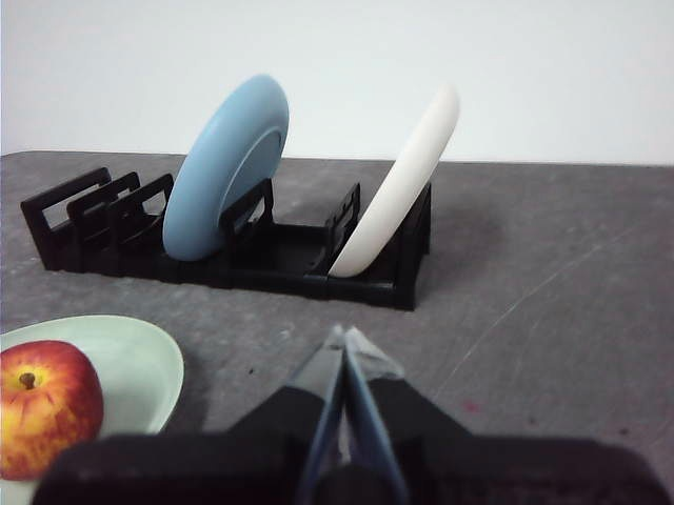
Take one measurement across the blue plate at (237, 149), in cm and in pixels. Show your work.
Actual size ≈ 18.2 cm
Opposite edges: (169, 255), (280, 88)
Size in the image = √((280 - 169)² + (255 - 88)²) = 201 px
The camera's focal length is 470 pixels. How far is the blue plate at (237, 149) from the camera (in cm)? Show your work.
Depth = focal length · actual size / size in the image = 470 · 18.2 / 201 = 42.6 cm
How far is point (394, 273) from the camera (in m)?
0.42
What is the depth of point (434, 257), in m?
0.49
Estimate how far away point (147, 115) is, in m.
0.85
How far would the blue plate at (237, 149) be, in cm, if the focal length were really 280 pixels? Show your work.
Depth = focal length · actual size / size in the image = 280 · 18.2 / 201 = 25.4 cm
